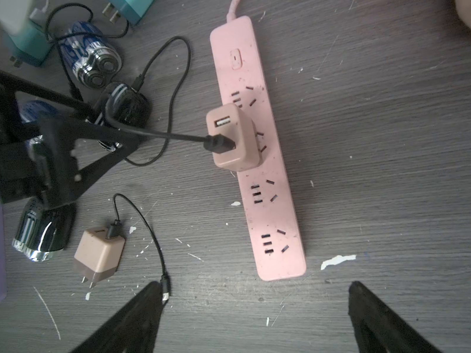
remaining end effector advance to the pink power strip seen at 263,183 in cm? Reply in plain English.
That'd be 9.5 centimeters.

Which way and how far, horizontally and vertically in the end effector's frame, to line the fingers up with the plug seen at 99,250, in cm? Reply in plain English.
The in-plane displacement from the gripper axis to the plug seen at 99,250 amounts to 18.4 centimeters to the left and 8.0 centimeters down.

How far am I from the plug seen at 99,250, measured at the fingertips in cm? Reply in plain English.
My estimate: 22.4 centimeters.

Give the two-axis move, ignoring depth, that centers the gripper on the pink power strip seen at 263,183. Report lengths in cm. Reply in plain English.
Move 0.0 centimeters to the left and 0.4 centimeters up.

